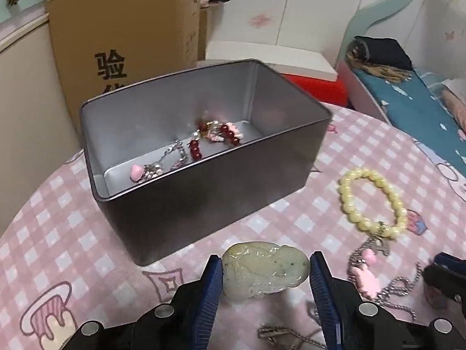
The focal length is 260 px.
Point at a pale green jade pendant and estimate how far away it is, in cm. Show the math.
Location: (264, 273)
Edges: (264, 242), (267, 294)
Apparent size = sqrt((267 - 264)**2 + (294 - 242)**2) = 52 px
Physical size ~ 2.5 cm
Depth = focal length * physical size / apparent size = 260 * 2.5 / 52 = 12.5 cm
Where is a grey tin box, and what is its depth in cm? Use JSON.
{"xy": [169, 214], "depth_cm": 12.2}
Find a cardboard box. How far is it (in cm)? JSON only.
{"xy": [132, 28], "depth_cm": 51.1}
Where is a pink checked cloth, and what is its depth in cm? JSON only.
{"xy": [61, 214], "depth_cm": 15.0}
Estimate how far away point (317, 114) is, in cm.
16.2
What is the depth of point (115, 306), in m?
0.124
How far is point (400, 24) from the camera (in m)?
1.100
